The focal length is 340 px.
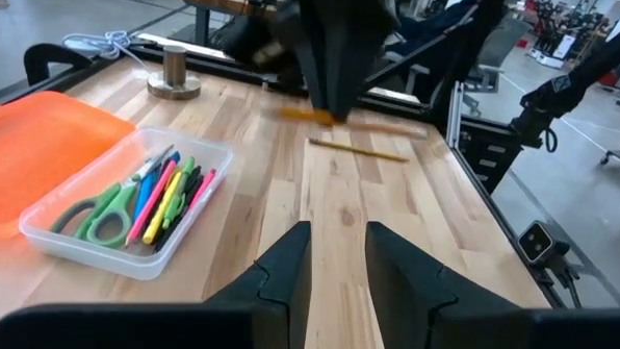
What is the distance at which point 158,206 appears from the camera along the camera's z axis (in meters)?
0.377

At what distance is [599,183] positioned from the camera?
314.2cm

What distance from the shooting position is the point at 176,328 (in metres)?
0.034

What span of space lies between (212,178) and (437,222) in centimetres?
32.2

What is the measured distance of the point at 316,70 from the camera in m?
0.219

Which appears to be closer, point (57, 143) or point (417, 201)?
point (57, 143)

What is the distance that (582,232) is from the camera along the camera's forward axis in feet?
7.723

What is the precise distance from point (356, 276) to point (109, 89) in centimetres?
53.8

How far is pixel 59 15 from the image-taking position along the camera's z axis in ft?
11.204

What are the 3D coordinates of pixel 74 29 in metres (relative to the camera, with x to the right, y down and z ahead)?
(-2.212, -1.356, 3.170)

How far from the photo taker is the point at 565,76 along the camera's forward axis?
0.762 m

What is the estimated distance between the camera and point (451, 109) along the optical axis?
766mm

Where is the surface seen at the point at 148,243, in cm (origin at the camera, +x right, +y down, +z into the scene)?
(-15.9, 6.8, 33.0)

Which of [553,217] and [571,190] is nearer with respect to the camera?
[553,217]

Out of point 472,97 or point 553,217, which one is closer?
point 553,217

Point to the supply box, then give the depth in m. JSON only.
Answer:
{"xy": [133, 203], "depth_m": 0.377}

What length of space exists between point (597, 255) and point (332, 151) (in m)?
2.485

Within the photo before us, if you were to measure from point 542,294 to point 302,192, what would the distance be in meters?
0.332
